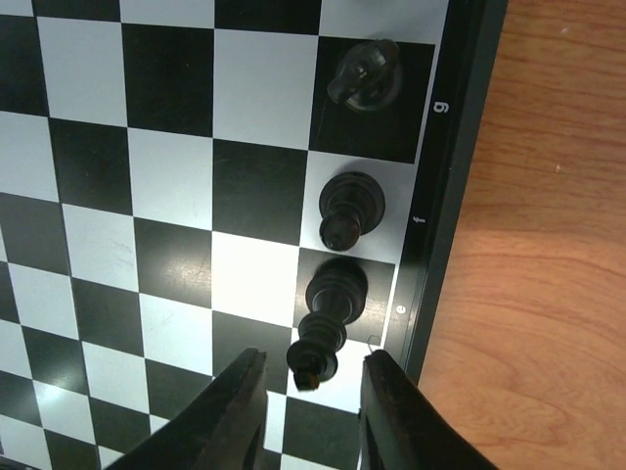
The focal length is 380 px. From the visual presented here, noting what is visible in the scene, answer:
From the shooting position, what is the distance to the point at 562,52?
107mm

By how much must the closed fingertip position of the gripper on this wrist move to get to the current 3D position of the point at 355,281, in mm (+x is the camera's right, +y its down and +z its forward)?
(12, -19, 27)

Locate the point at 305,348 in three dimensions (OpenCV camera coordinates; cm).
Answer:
(-0.2, 2.7, 9.3)

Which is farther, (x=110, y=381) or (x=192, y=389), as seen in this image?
(x=110, y=381)

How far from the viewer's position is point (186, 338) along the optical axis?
151 mm

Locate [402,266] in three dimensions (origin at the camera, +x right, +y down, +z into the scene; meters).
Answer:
(0.028, 0.010, 0.121)

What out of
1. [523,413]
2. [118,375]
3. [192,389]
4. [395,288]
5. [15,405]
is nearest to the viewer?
[192,389]

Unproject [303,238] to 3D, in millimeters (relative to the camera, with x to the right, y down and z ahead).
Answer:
(-3, 1, 125)

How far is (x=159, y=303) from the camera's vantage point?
5.85 inches

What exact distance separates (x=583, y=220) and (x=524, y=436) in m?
0.089

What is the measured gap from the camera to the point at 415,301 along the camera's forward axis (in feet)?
0.405

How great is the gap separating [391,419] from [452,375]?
3.63 inches

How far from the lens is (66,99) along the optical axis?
0.130m

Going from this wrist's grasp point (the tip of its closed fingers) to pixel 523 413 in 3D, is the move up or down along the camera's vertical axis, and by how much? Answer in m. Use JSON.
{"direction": "down", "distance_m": 0.035}

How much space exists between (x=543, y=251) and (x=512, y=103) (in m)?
0.049

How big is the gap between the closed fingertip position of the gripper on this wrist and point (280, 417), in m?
0.072

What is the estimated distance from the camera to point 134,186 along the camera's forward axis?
0.135m

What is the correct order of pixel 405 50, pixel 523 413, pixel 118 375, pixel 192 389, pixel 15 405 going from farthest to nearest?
pixel 15 405 > pixel 118 375 > pixel 523 413 > pixel 405 50 > pixel 192 389

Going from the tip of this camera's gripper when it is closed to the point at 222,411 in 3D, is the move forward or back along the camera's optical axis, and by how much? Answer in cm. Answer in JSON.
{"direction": "back", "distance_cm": 2.8}

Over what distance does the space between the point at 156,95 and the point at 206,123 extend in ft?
0.062

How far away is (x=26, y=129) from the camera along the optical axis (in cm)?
13.8

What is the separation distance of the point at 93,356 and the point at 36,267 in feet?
0.149

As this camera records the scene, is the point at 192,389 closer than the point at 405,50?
Yes

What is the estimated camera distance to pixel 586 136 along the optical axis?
0.366 feet

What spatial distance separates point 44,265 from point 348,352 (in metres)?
0.129

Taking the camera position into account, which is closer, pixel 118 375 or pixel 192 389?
pixel 192 389

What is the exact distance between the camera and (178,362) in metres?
0.157
